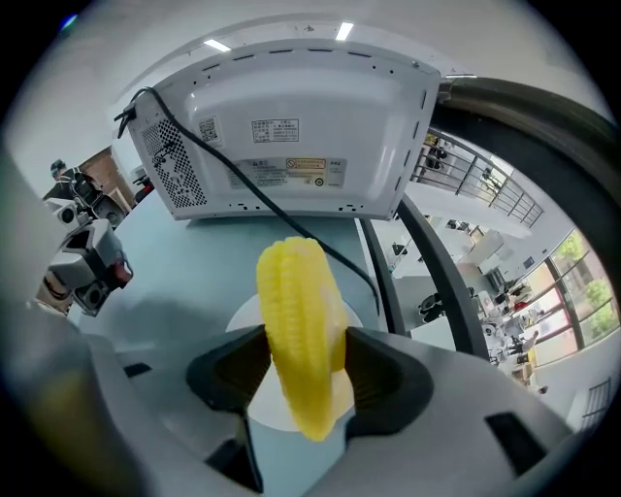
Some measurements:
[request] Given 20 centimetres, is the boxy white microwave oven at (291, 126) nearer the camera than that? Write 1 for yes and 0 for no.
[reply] 1
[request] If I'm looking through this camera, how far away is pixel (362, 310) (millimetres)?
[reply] About 173 millimetres.
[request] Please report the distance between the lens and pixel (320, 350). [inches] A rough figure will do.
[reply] Around 3 inches.
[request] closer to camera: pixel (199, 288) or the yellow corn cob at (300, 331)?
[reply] The yellow corn cob at (300, 331) is in front.
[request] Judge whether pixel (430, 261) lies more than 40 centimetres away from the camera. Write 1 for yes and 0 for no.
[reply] 0
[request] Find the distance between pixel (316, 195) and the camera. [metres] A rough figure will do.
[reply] Depth: 0.19 metres.
